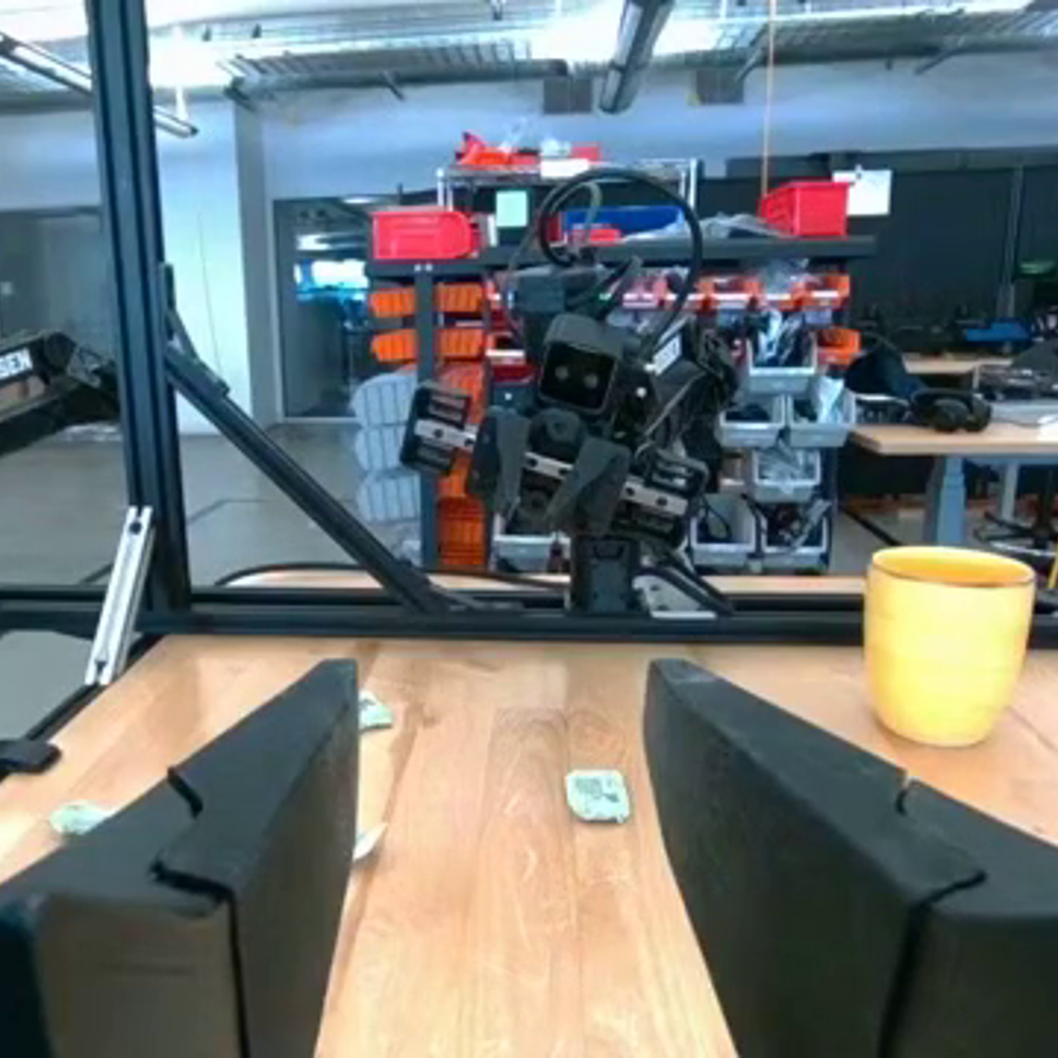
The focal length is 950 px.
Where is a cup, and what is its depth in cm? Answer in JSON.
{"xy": [947, 592], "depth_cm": 52.3}
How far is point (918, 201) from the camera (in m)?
4.030
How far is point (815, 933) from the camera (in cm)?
7.1
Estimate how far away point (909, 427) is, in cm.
229.1
